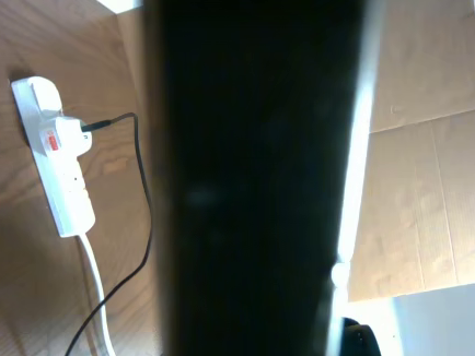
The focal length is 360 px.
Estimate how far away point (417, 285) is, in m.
0.848
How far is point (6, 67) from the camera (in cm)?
42.0
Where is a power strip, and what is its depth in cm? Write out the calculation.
Pixel: (58, 140)
Edge pixels: (39, 76), (89, 228)
Span in pixels = sqrt((89 - 39)**2 + (228 - 76)**2) = 160 px
True span ~ 20.1 cm
Depth = focal length * true span / span in pixels = 360 * 20.1 / 160 = 45.2 cm
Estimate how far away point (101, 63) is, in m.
0.685
